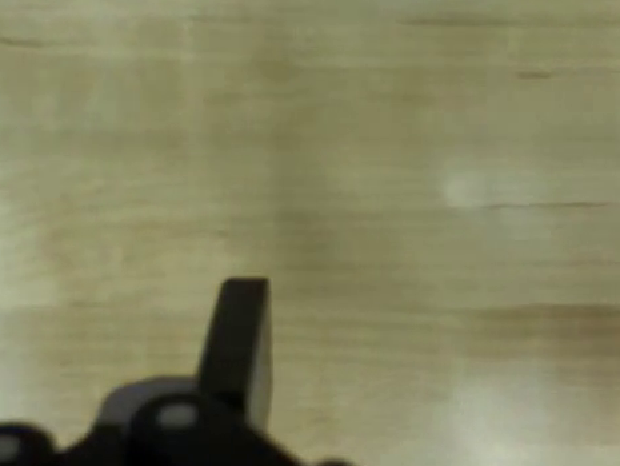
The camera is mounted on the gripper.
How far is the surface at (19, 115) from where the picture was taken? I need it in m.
approx. 0.179 m
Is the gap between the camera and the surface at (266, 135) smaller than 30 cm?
yes
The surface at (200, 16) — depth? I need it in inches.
approx. 6.9 in
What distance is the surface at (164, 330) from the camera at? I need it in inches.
approx. 7.2 in
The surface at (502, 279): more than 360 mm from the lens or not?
no
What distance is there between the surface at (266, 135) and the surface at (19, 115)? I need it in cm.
approx. 4.4 cm
